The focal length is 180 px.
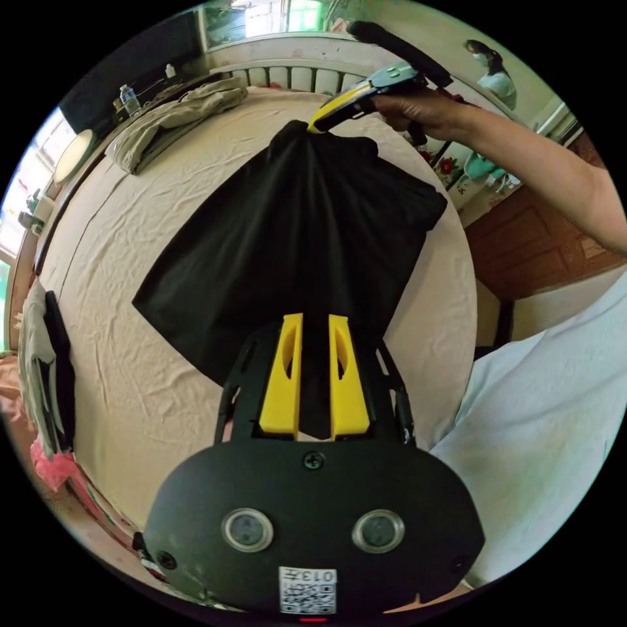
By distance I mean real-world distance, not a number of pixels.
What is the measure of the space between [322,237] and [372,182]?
0.402ft

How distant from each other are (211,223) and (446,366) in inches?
13.98

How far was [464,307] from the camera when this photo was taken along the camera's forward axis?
0.221 meters

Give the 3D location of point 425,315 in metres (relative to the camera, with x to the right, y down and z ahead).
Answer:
(0.138, -0.004, 0.211)

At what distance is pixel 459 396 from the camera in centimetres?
20.4

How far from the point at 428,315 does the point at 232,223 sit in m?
0.269

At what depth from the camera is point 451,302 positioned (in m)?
0.218

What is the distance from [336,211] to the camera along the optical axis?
196mm

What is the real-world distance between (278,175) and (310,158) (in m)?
0.058

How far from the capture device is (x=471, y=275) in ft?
0.754

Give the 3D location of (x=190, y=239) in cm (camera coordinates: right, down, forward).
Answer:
(-15.7, -9.8, 18.5)

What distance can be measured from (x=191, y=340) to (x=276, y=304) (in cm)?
10.2

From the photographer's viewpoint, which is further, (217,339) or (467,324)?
(467,324)

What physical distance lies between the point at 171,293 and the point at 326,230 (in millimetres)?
195

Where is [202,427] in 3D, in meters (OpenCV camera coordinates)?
(-0.135, 0.129, 0.171)

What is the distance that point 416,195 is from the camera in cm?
20.7

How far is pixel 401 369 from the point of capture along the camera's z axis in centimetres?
19.9

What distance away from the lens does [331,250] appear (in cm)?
19.0

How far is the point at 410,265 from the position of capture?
0.666 feet
